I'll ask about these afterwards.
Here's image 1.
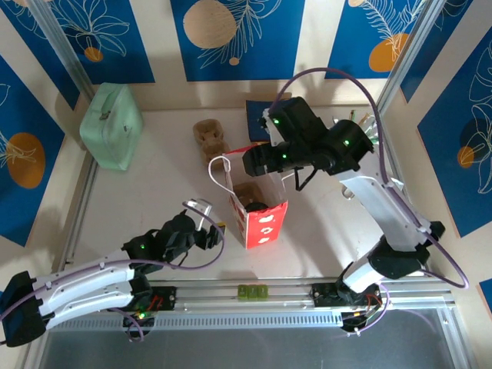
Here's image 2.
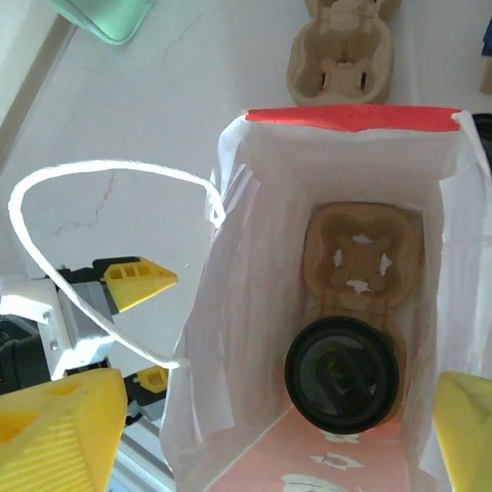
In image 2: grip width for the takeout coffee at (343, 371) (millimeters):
86
